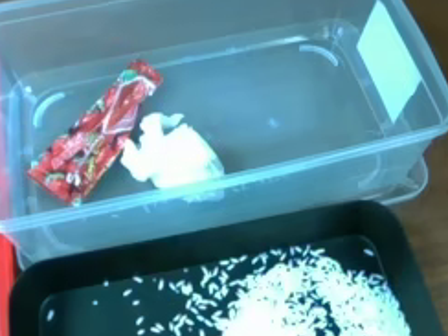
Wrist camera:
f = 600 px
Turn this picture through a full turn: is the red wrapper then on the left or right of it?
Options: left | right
left
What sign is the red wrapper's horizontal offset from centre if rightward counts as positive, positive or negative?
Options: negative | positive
negative
